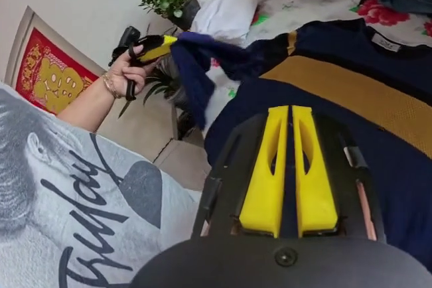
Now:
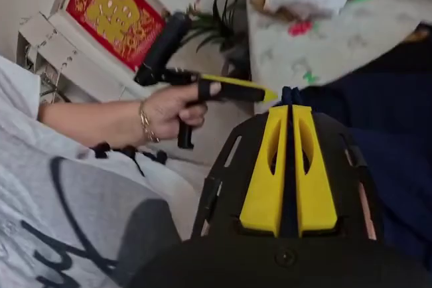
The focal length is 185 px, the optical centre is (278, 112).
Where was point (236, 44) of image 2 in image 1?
[178, 88]
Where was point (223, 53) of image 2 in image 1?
[168, 99]
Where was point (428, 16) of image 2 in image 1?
[312, 15]
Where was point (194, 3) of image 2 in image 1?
hidden
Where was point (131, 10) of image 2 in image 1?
[74, 80]
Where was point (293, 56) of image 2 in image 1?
[218, 82]
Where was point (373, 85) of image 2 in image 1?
[273, 82]
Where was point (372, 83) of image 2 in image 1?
[272, 81]
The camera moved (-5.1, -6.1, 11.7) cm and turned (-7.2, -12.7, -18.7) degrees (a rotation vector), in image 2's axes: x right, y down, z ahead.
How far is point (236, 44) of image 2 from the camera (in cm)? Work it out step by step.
Same point in image 1: (178, 88)
Lens distortion: too large to triangulate
Depth ≈ 130.8 cm
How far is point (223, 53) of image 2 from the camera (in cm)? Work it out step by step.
Same point in image 1: (168, 99)
Lens distortion: too large to triangulate
Depth ≈ 134.1 cm
